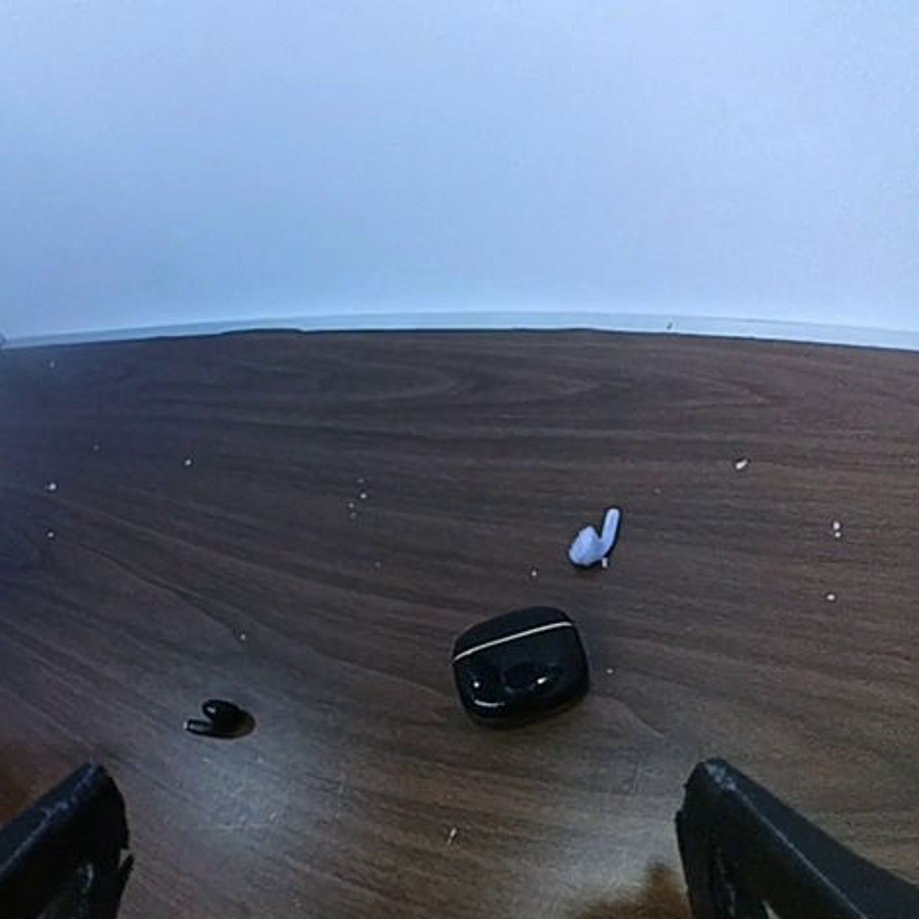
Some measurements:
Operator: If the next step is backing off from the black earbud at column 226, row 719, which way, right or left in the camera image, should the gripper head?
Robot: right
Operator: Swiping the black earbud at column 226, row 719 toward the gripper: right or left, from the camera's view?
Robot: right
